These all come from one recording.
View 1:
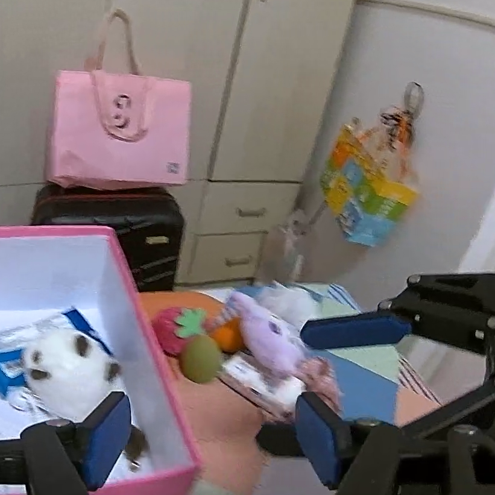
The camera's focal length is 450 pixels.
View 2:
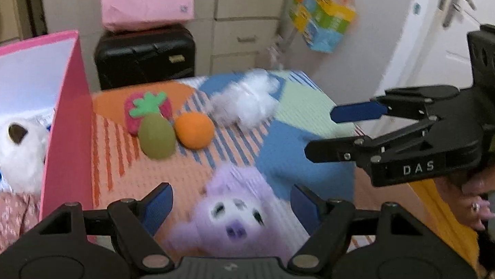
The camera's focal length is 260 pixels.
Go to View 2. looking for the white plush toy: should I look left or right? left
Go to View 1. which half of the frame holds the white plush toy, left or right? left
